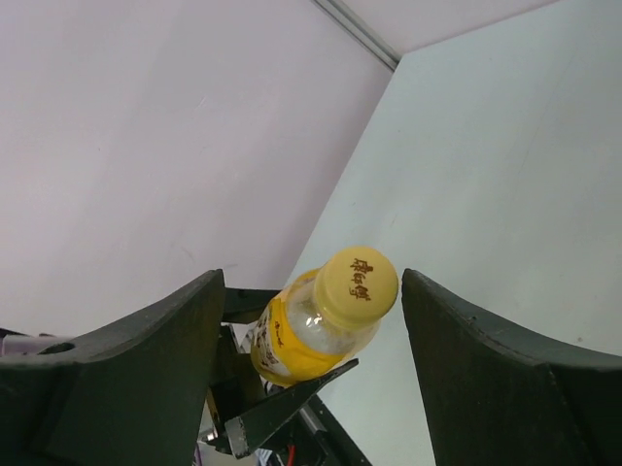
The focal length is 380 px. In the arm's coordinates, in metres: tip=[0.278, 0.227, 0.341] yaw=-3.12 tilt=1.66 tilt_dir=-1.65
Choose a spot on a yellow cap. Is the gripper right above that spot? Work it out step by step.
Yellow cap: pixel (360, 280)
Going straight down, the gripper lands at: (319, 282)
Gap right in the image ~ 0.011 m
Gap up in the image ~ 0.000 m
Image right, in the arm's axes = (cos(yaw), sin(yaw)) = (cos(-3.12), sin(-3.12)) = (-1.000, -0.022)
Image up, in the arm's axes = (-sin(yaw), cos(yaw)) = (0.022, -1.000)
Move = gap right * image right + gap up * image up = 0.011 * (-1.000, -0.022) + 0.000 * (0.022, -1.000) = (-0.011, 0.000) m
Target = tip + move = (0.278, 0.227) + (-0.011, 0.000) = (0.267, 0.227) m
Distance to move = sqrt((-0.011)**2 + 0.000**2) = 0.011 m
Lined up (within 0.02 m)? 0.011 < 0.02, so yes
